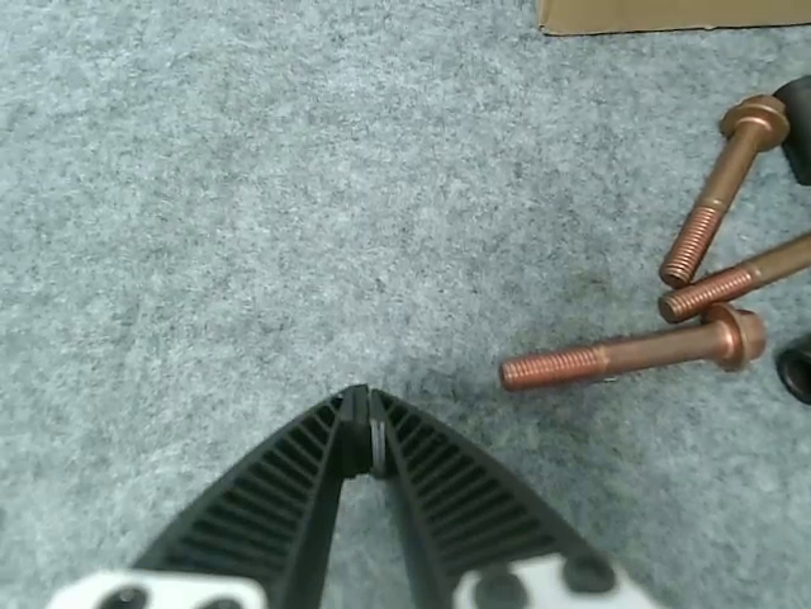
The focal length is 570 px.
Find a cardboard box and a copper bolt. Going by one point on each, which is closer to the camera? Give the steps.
Cardboard box: pixel (621, 19), depth ≈ 21.8 cm
Copper bolt: pixel (755, 126), depth ≈ 19.3 cm
Compare the depths: 19.3 < 21.8
Answer: copper bolt
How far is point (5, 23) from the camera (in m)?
0.215
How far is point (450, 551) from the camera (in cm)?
7.9
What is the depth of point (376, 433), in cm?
11.6
